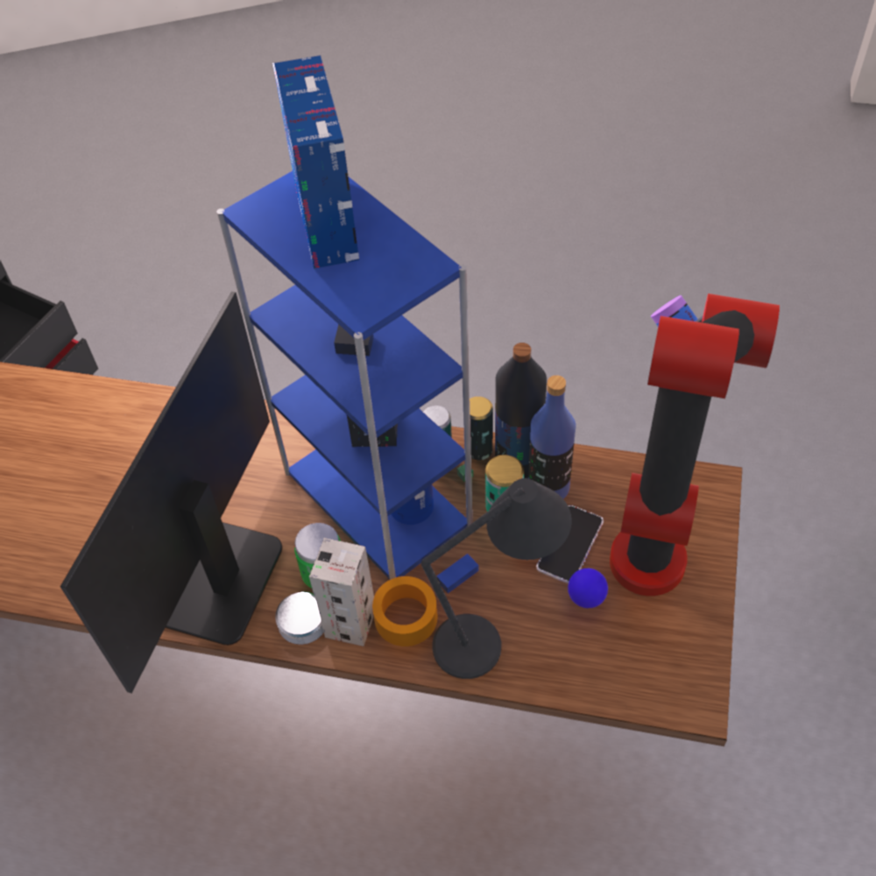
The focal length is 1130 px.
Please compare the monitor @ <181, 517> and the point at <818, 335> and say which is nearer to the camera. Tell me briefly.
The closer one is the monitor @ <181, 517>.
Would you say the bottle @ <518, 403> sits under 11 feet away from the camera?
yes
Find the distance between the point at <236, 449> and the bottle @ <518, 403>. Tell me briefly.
My estimate is 1.6 feet.
